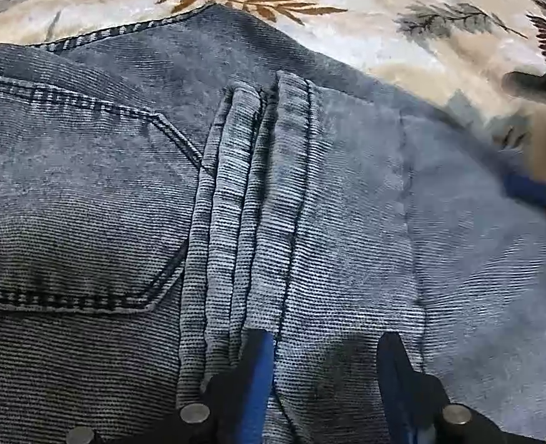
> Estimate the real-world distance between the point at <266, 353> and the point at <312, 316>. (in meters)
0.027m
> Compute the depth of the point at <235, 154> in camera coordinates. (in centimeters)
15.6cm
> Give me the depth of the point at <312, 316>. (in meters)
0.126m
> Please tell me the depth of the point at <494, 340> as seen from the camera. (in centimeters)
13.7cm
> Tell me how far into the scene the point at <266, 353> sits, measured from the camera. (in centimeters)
10.4cm
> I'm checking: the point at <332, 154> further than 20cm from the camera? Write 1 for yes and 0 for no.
0
